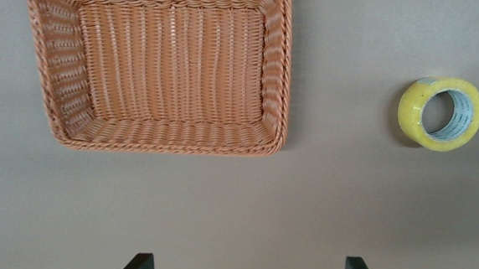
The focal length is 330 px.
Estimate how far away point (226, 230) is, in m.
0.583
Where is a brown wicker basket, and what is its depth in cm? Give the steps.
Pixel: (284, 64)
Opposite edges: (37, 54), (291, 66)
Size in the image = √((291 − 37)² + (66 − 54)²) = 254 px
Real size ≈ 34.6 cm
Depth = focal length × real size / size in the image = 330 × 34.6 / 254 = 45.0 cm
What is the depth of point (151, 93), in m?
0.510
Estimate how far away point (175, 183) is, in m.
0.557
